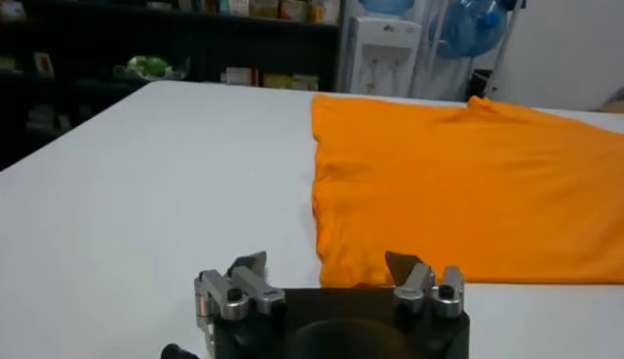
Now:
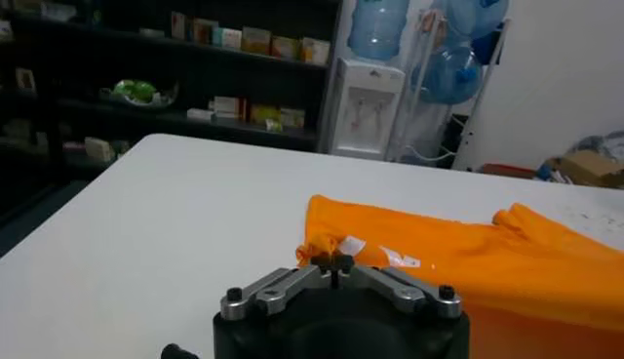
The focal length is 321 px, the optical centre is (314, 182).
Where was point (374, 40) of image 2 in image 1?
out of view
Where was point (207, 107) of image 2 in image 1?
[219, 80]
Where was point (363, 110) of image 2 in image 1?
[378, 69]
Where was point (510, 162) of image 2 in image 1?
hidden
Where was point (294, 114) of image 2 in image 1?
[308, 80]
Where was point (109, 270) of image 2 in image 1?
[108, 185]
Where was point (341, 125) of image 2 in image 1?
[356, 86]
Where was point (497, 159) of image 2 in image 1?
hidden
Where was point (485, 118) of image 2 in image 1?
[510, 72]
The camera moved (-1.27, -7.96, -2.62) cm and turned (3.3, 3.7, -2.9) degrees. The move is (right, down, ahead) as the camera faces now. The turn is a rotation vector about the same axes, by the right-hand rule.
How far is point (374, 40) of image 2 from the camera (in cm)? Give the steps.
In image 1: out of view, so can't triangulate
Estimated depth ≈ 155.1 cm
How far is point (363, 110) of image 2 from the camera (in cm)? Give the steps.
In image 1: (378, 69)
Lens distortion: small
Without the rotation = (378, 69) rotated by (-3.3, -3.7, 2.9) degrees = (361, 93)
Disparity in y = 93 − 110 = -17 px
Pixels from centre = 93 − 182 = -89 px
Depth = (focal length × move down − pixels from centre × move ahead) ÷ disparity = (321 × (-7.96) − (-89) × (-2.62)) ÷ (-17) = (-2555.16 − 233.18) ÷ (-17) = -2788.34 ÷ (-17) = 164.0 cm
